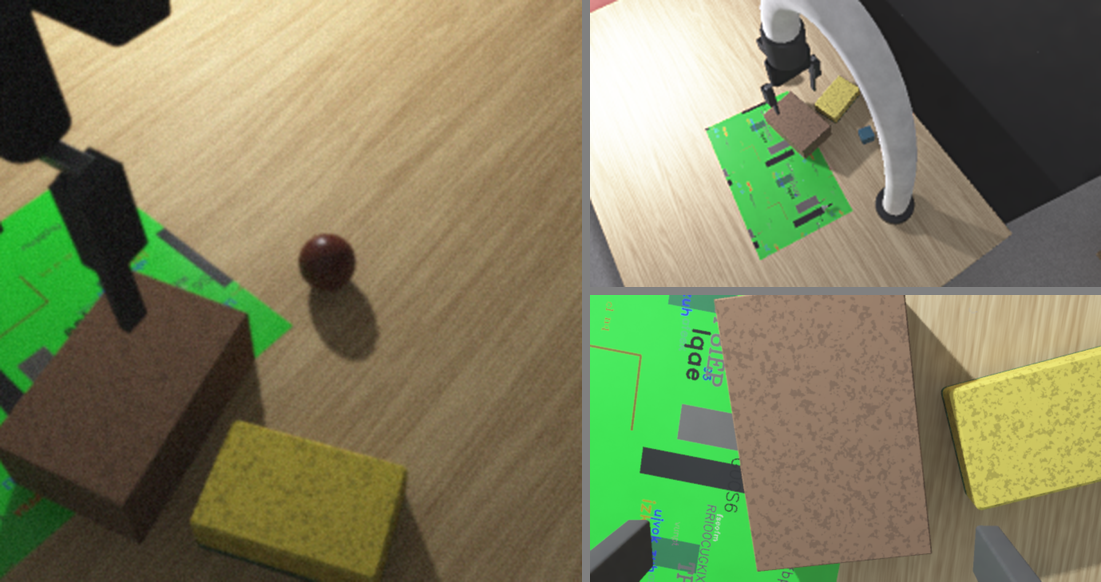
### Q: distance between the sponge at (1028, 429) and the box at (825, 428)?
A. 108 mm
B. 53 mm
A

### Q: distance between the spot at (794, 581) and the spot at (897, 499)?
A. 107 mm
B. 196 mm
A

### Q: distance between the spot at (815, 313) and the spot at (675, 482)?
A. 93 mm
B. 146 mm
B

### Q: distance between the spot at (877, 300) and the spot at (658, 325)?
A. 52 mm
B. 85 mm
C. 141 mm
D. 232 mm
C

